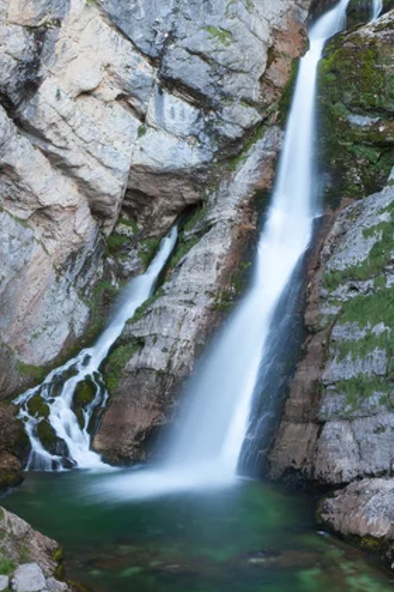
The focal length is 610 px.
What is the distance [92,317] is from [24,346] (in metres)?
3.04

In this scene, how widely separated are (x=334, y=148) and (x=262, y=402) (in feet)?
32.4

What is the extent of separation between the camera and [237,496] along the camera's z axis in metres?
13.8

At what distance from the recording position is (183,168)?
22.1 m

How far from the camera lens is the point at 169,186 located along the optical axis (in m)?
22.6

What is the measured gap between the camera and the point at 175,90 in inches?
861

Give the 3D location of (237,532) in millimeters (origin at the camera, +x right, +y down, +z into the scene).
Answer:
(766, 4505, 11881)

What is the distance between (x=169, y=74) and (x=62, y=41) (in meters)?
4.25

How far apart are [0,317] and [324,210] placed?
10626 millimetres

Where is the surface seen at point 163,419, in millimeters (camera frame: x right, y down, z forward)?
(-945, 3497, 17512)

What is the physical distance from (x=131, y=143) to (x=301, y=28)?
9.52 metres

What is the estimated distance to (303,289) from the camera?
17.3 meters

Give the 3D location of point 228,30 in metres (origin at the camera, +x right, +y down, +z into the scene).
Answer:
(1.20, -10.05, 22.71)

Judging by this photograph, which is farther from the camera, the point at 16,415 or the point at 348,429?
the point at 16,415

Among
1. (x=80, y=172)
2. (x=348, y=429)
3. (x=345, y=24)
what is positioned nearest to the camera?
(x=348, y=429)

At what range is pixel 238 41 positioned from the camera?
74.7ft

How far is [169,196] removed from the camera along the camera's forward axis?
22.9 m

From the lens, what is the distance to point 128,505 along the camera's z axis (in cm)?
1337

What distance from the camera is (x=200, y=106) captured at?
2232 cm

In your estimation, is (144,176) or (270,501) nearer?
(270,501)

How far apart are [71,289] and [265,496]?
9.92 meters

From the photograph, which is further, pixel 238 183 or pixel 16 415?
pixel 238 183

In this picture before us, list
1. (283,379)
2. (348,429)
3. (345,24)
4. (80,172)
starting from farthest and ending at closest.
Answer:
(345,24), (80,172), (283,379), (348,429)
